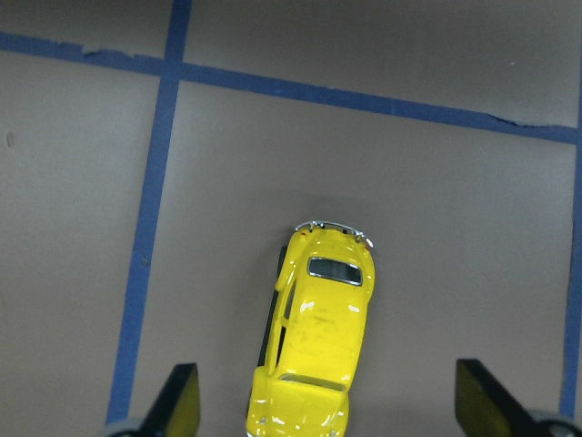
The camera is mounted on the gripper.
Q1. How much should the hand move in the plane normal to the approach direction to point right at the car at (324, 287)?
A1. It's 0.001 meters right and 0.026 meters up.

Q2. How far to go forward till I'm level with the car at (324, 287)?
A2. Estimated 0.027 meters.

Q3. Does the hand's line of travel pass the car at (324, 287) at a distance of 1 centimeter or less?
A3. no

